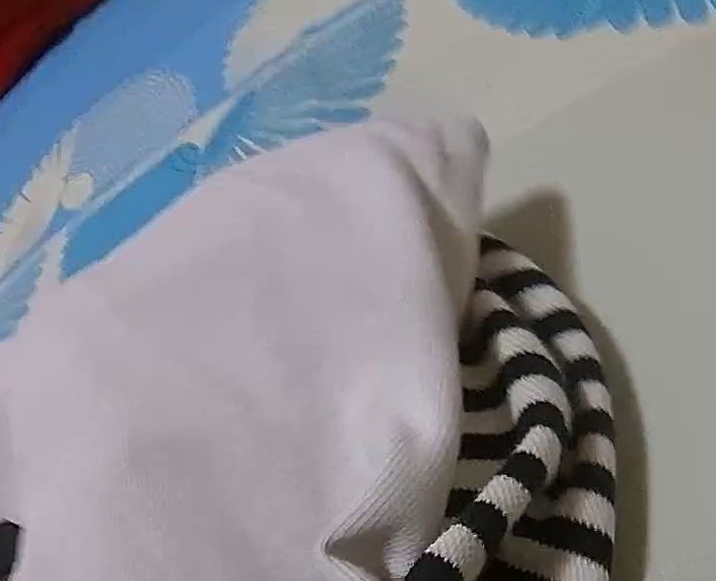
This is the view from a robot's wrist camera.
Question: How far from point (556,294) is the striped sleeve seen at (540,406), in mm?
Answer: 51 mm.

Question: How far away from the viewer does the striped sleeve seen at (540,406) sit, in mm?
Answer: 156 mm.

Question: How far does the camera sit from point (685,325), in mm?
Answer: 199 mm.

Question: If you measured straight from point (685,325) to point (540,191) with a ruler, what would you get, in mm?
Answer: 79 mm.

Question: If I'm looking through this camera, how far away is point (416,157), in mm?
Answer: 194 mm.

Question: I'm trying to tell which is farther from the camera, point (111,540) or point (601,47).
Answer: Point (601,47).

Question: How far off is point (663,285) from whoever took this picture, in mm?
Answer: 210 mm.

